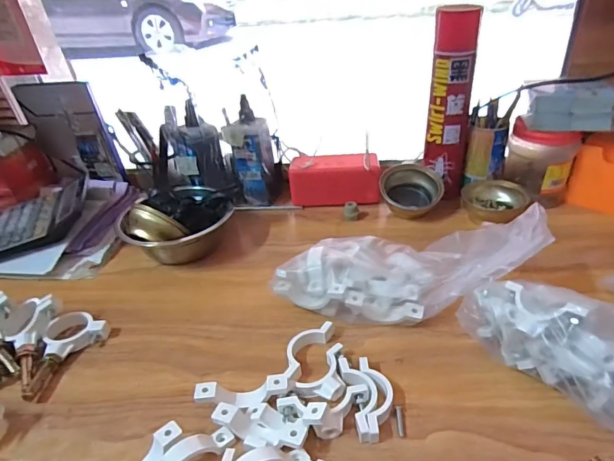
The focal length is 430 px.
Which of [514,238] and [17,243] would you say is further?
[17,243]

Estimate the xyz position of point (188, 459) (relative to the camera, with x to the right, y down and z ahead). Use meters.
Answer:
(-0.104, 0.202, 0.360)

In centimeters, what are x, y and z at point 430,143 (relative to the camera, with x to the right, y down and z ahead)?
(19.7, -13.4, 69.7)

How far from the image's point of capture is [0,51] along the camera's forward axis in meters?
0.765

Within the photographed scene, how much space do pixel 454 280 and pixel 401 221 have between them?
21.4 centimetres

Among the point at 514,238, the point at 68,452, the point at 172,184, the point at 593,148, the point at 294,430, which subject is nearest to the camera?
the point at 294,430

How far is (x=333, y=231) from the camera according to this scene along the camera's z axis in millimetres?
685

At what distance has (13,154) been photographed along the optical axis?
749 millimetres

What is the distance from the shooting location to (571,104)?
1.995ft

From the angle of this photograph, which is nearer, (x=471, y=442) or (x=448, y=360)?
(x=471, y=442)

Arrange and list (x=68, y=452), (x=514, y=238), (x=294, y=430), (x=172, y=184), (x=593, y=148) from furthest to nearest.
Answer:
(x=172, y=184) → (x=593, y=148) → (x=514, y=238) → (x=68, y=452) → (x=294, y=430)

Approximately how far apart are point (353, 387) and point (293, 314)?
0.146 metres

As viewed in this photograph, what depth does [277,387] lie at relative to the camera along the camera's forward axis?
403 millimetres

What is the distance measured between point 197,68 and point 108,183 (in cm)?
26.4

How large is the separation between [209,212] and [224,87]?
0.198 meters

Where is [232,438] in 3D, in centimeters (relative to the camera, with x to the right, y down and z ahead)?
(-6.9, 19.5, 38.5)

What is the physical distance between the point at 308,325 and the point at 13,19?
0.701 meters

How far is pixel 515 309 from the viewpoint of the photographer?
1.348 ft

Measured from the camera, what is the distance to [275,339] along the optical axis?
49.8 cm

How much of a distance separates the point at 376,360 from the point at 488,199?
1.202 feet

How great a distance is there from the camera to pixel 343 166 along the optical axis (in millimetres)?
715

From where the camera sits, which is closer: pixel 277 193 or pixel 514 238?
pixel 514 238

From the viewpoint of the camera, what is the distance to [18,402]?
44.7 cm
